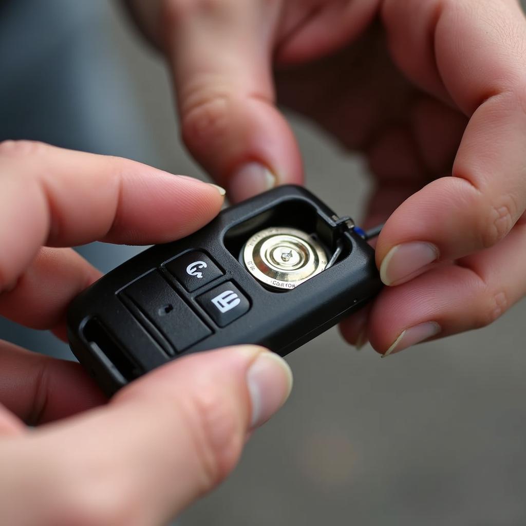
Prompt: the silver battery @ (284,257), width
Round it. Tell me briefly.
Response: Somewhere near 2 cm.

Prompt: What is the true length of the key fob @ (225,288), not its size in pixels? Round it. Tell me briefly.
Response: About 7 cm, I think.

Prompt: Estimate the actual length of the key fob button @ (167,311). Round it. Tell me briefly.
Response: It's about 2 cm long.

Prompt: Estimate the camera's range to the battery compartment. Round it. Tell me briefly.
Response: I'd estimate 23 cm.

